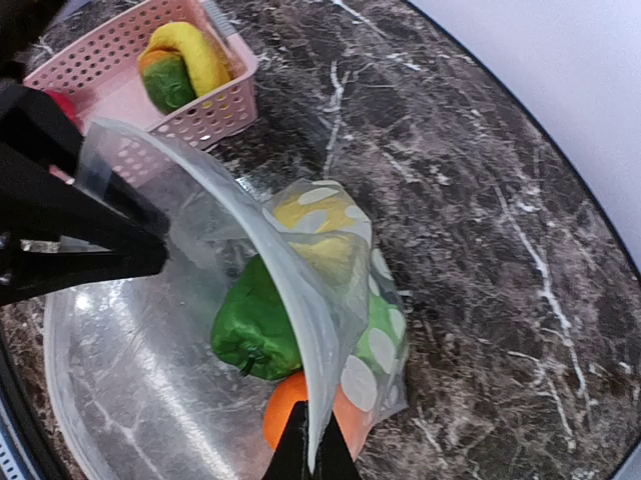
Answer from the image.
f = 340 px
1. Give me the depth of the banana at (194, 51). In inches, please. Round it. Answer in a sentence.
Relative to the camera, the banana at (194, 51) sits at a depth of 12 inches.
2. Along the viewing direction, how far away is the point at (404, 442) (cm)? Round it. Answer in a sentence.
In camera coordinates, the point at (404, 442) has a depth of 28 centimeters.
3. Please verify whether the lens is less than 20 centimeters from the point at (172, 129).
no
